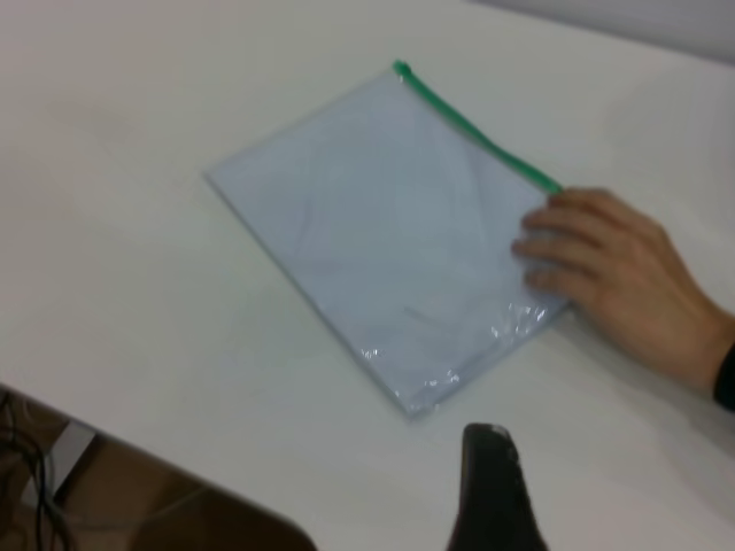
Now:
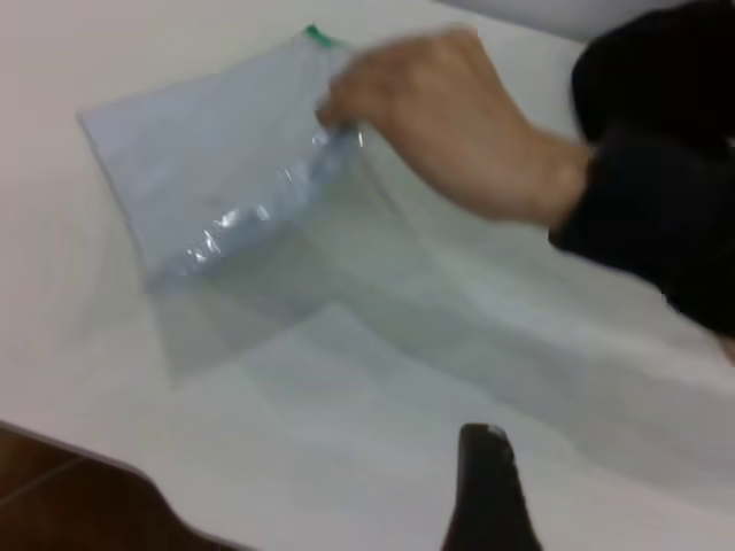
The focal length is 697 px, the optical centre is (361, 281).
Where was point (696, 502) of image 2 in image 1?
out of view
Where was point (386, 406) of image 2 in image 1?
[541, 476]
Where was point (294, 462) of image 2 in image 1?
[444, 527]
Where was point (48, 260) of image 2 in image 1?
[218, 308]
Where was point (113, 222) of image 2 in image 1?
[276, 272]
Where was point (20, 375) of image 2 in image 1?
[191, 420]
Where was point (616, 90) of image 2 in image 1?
out of view
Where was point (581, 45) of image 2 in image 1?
out of view
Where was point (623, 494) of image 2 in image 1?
out of view
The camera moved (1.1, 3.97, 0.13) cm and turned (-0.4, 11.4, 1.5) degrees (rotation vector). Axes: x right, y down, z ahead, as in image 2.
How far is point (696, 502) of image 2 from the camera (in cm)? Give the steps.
Same point in image 1: out of view, so can't triangulate
Estimated depth ≈ 48.5 cm
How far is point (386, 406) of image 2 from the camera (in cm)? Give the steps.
Same point in image 1: (541, 476)
Lens distortion: small
Corrected for the turn = (541, 476) rotated by (0.4, -11.4, -1.5) degrees = (403, 462)
Shift in y = 462 - 406 = 56 px
Pixels from centre = 462 - 281 = 181 px
Depth = (focal length * move down - pixels from centre * move ahead) / shift = (697 * 3.97 - 181 * 0.13) / 56 = (2767.09 - 23.53) / 56 = 2743.56 / 56 = 49.0 cm
